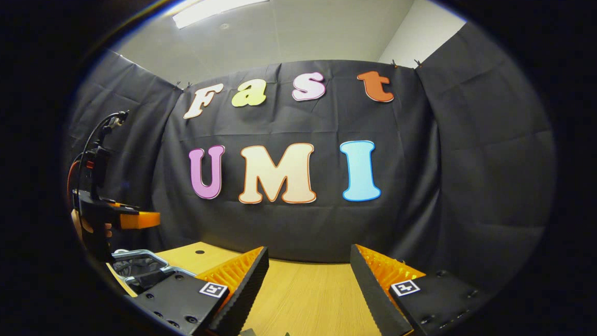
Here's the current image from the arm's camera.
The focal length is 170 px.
**Question:** Need the farther of pixel 355,151 and pixel 245,70 from the camera.
A: pixel 245,70 B: pixel 355,151
**Answer:** A

**Question:** How far from the camera would you say pixel 346,160 is?
A: 180.9 centimetres B: 112.4 centimetres C: 69.8 centimetres
**Answer:** C

**Question:** From the camera's viewpoint, is pixel 296,130 closer in than pixel 352,297?
A: No B: Yes
**Answer:** A

**Question:** Which is at less depth: pixel 237,221 or pixel 216,79?
A: pixel 216,79 B: pixel 237,221
**Answer:** B

